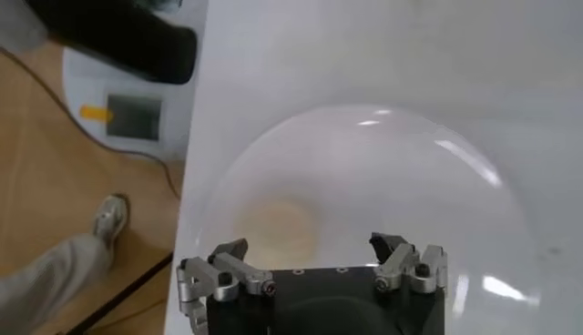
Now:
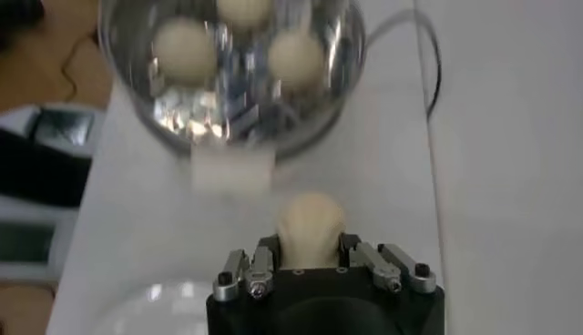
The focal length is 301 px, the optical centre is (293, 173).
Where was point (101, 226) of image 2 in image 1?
[239, 40]
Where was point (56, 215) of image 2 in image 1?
[161, 91]
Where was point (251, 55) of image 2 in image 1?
out of view
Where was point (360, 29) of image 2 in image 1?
out of view
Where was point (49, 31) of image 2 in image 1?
out of view
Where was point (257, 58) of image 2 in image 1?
out of view
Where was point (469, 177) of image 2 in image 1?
out of view
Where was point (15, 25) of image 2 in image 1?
out of view
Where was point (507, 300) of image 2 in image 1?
out of view
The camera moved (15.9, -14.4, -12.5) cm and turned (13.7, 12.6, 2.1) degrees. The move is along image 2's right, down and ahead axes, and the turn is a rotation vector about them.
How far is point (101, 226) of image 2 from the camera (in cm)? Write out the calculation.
Same point in image 1: (239, 40)
Lens distortion: small
Corrected for the turn = (239, 40) rotated by (-13.7, -12.6, -2.1) degrees = (170, 117)
Disparity in y = 117 - 226 = -109 px
Pixels from centre = 117 - 173 = -56 px
Depth = (focal length * move down - pixels from centre * move ahead) / disparity = (301 * (-14.4) - (-56) * (-12.5)) / (-109) = (-4334.4 - 700) / (-109) = -5034.4 / (-109) = 46.2 cm
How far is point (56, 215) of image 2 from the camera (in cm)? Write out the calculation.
Same point in image 1: (161, 91)
Lens distortion: small
Corrected for the turn = (161, 91) rotated by (-13.7, -12.6, -2.1) degrees = (77, 166)
Disparity in y = 166 - 215 = -49 px
Pixels from centre = 166 - 173 = -7 px
Depth = (focal length * move down - pixels from centre * move ahead) / disparity = (301 * (-14.4) - (-7) * (-12.5)) / (-49) = (-4334.4 - 87.5) / (-49) = -4421.9 / (-49) = 90.2 cm
